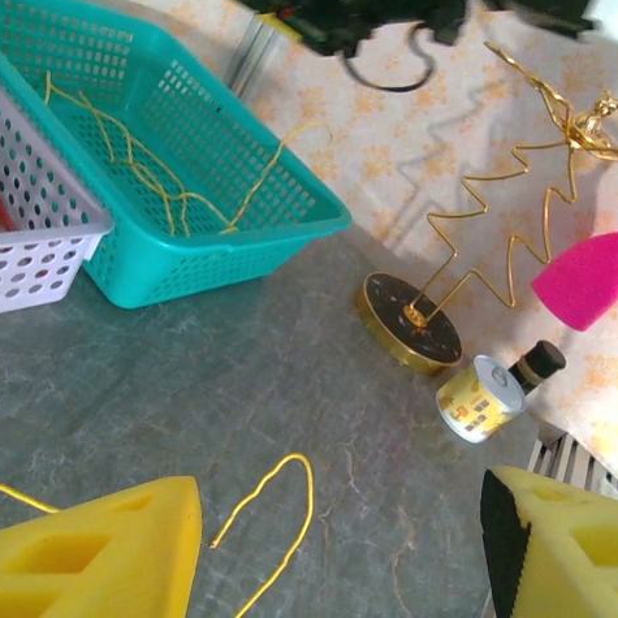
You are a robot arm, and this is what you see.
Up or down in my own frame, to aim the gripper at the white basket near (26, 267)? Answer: down
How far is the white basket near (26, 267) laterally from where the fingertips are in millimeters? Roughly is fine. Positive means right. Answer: -199
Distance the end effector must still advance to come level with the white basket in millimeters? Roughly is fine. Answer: 222
